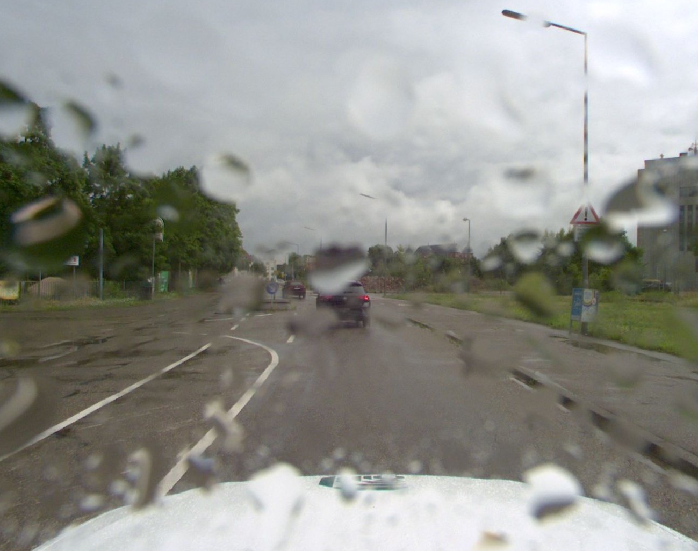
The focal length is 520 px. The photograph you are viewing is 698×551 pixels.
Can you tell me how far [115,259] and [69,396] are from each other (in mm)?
25179

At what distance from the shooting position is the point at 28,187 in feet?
71.5

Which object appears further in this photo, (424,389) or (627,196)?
(627,196)

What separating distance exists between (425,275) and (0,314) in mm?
53001

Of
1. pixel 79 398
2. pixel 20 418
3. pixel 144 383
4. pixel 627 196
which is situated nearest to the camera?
pixel 20 418

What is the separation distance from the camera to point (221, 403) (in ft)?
22.6

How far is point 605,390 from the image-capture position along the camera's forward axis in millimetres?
6772

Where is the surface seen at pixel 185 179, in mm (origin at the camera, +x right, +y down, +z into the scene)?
(-17494, -10138, 56072)

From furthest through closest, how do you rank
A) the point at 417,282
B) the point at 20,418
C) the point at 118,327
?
the point at 417,282, the point at 118,327, the point at 20,418

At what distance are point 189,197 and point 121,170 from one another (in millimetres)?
22889

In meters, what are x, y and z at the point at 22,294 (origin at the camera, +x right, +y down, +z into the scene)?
(-15.50, 0.90, 24.92)

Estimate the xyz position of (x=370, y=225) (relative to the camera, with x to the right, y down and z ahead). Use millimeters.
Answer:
(1839, -4142, 43508)

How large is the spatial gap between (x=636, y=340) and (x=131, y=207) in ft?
93.8

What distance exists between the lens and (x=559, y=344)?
11.9 m

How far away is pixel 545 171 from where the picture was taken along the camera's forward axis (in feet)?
47.2

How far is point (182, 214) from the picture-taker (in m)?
48.8

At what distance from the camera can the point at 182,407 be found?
660cm

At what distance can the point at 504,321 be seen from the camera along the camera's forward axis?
1892 centimetres

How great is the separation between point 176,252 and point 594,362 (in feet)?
118

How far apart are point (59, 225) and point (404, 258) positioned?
4733 centimetres

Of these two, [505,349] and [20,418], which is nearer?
[20,418]

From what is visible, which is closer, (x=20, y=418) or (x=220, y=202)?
(x=20, y=418)

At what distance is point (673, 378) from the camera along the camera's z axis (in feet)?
24.7
